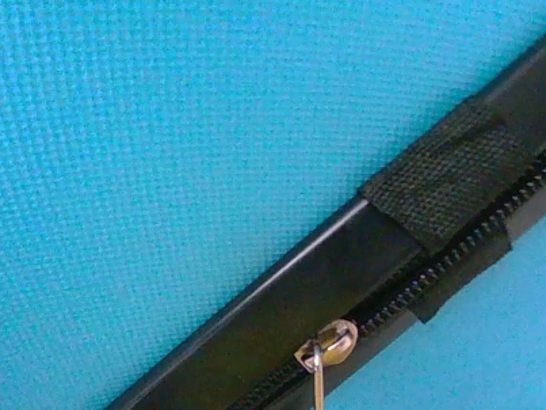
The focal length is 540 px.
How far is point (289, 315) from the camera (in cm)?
9.3
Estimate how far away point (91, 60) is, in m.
0.066
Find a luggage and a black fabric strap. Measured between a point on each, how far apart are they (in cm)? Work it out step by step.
Luggage: pixel (123, 121), depth ≈ 7.2 cm
Black fabric strap: pixel (466, 160), depth ≈ 8.6 cm
Gap in the image plane ≈ 5.0 cm
Depth gap = 8.6 − 7.2 = 1.4 cm
Total distance = √(gap in the image plane² + depth gap²) = √(5.0² + 1.4²) = 5.2 cm
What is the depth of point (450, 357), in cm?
12.6
